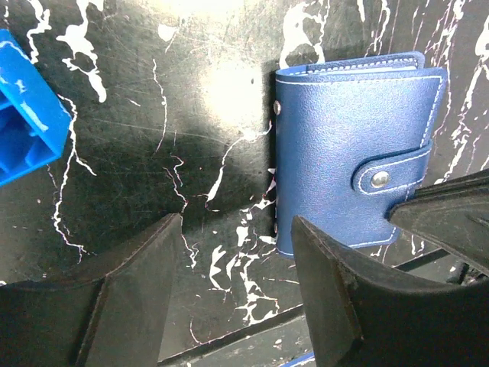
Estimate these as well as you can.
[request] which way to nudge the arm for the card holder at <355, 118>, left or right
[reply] right
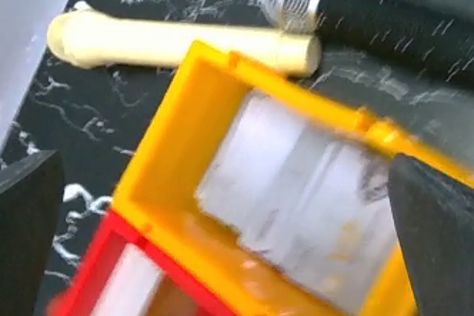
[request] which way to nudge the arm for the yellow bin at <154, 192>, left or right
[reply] left
